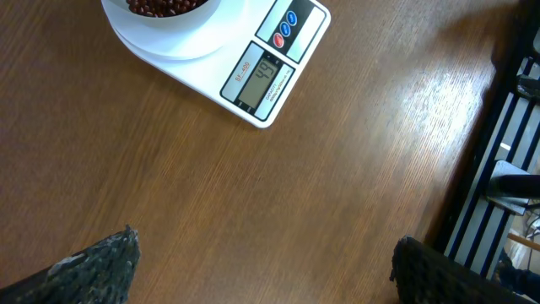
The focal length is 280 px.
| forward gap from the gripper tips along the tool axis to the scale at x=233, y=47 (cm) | 22.9 |
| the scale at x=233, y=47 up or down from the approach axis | up |
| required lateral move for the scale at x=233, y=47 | left |
